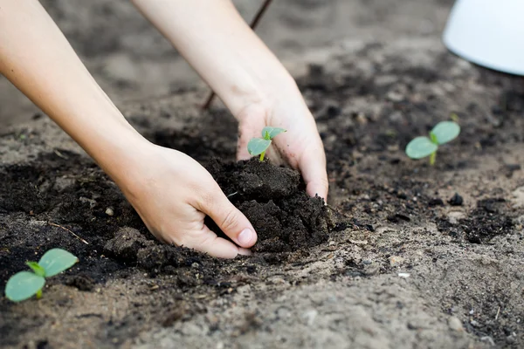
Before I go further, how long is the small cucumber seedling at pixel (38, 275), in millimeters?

~65 mm

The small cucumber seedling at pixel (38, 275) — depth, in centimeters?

~68.9 cm

